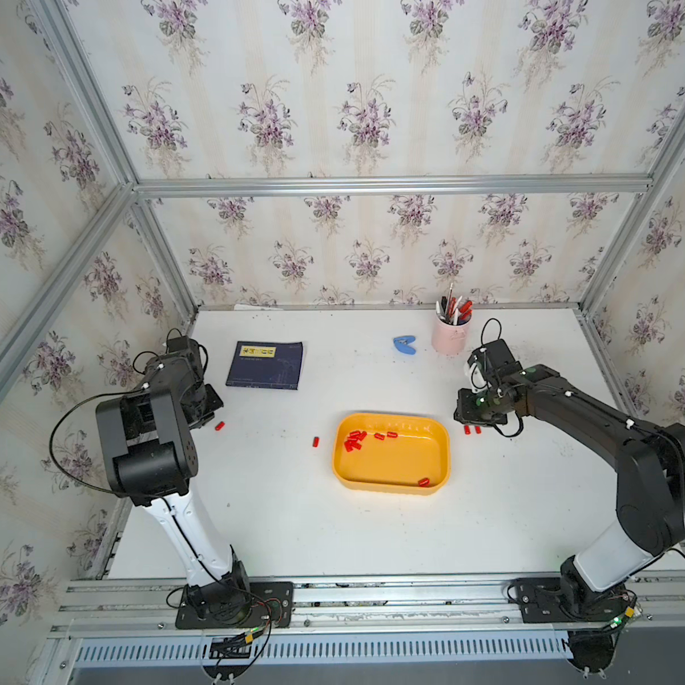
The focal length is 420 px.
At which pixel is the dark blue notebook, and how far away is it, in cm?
(253, 362), 107.8 cm
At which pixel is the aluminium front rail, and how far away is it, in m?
(668, 602), 0.758 m
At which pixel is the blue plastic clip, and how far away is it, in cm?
(402, 342), 112.8 cm
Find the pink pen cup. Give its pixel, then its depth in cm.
(447, 339), 107.7 cm
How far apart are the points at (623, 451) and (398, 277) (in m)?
0.820
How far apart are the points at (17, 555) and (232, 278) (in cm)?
76.0
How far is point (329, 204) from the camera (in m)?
1.035
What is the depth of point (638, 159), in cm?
94.8
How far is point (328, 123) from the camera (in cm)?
88.8
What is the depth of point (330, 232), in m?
1.087
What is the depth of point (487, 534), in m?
0.840
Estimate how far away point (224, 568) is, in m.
0.631
